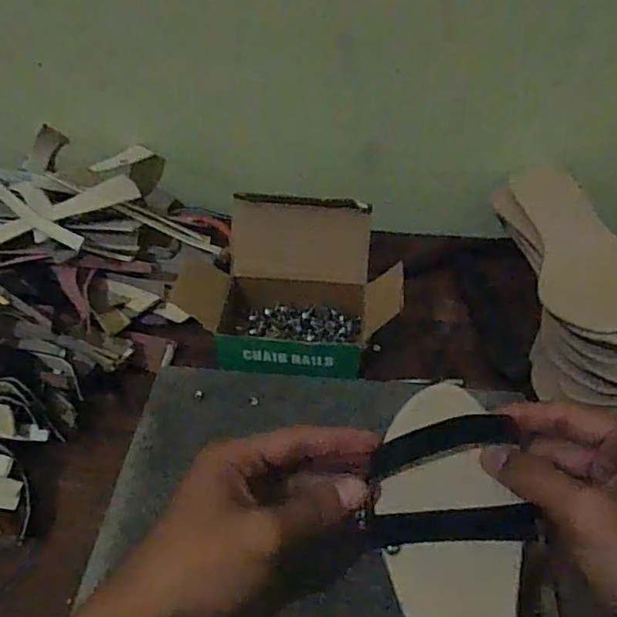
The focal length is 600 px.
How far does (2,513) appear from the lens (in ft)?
1.309

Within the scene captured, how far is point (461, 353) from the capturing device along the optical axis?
51.0cm

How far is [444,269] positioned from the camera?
0.580m

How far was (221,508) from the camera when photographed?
29.0cm

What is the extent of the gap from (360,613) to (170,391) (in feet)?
0.711

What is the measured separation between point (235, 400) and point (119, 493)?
110 millimetres

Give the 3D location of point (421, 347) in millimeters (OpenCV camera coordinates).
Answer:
(98, 34, 519)

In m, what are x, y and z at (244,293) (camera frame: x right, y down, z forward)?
(-0.061, -0.014, 0.564)

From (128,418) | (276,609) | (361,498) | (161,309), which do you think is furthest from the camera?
(161,309)

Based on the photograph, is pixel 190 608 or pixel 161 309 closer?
pixel 190 608

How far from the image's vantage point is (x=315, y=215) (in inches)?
20.05

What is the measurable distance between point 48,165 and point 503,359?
0.500 metres

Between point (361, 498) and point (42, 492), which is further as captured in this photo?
point (42, 492)

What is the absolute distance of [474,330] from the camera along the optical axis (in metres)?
0.530

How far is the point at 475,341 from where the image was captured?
51.9 cm

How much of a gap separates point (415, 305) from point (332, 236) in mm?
111

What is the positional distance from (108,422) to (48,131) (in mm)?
333

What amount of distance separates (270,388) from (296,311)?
0.268 feet

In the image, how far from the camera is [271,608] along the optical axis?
0.363 m

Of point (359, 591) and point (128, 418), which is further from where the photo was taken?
point (128, 418)

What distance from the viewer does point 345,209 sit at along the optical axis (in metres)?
0.502

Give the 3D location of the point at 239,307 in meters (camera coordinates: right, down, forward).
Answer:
(-0.064, -0.001, 0.558)

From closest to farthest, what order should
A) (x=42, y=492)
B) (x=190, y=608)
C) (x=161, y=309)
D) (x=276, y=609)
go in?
(x=190, y=608) → (x=276, y=609) → (x=42, y=492) → (x=161, y=309)
